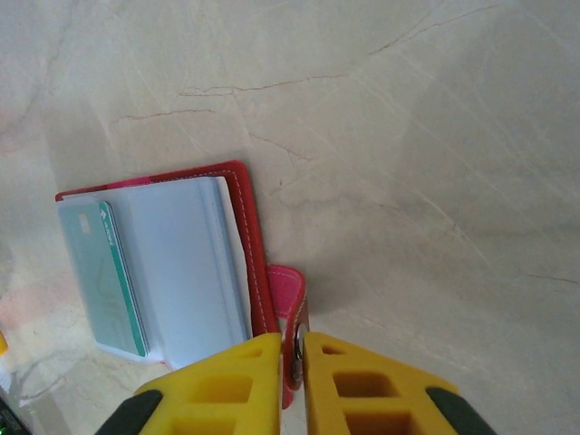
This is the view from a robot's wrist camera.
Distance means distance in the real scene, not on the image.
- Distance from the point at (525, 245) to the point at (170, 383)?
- 3.5 inches
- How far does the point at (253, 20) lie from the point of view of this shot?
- 4.6 inches
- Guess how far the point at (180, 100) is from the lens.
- 5.7 inches
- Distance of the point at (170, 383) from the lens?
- 2.6 inches
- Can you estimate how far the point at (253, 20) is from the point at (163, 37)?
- 1.8 inches
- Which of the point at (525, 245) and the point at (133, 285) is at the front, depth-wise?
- The point at (525, 245)
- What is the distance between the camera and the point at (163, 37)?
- 5.6 inches
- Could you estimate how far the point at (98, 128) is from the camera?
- 7.3 inches
